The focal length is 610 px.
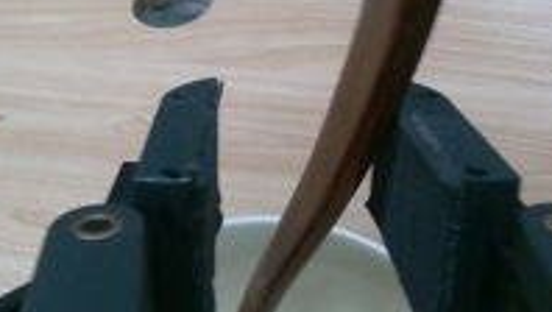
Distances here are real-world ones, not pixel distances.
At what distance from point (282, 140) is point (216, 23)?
0.10m

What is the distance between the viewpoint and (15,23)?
355 millimetres

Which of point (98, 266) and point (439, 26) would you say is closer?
point (98, 266)

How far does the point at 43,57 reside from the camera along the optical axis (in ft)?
1.10

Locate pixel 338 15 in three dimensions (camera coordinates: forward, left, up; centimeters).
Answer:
(33.9, -3.5, 8.0)

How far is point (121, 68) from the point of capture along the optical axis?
0.33 m

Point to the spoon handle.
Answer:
[363,101]

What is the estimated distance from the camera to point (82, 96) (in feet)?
1.03

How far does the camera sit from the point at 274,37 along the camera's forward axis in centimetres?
33.2

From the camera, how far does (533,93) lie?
0.967 ft

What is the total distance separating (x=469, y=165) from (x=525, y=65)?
0.842ft

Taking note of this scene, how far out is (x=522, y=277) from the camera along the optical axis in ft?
0.23

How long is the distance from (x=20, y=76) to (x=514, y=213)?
12.14 inches

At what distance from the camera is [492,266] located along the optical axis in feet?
0.25

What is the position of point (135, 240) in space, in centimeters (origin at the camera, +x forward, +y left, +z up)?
(6.7, 1.5, -0.9)

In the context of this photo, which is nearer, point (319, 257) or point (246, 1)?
point (319, 257)

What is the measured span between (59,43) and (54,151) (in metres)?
0.08

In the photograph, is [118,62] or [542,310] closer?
[542,310]
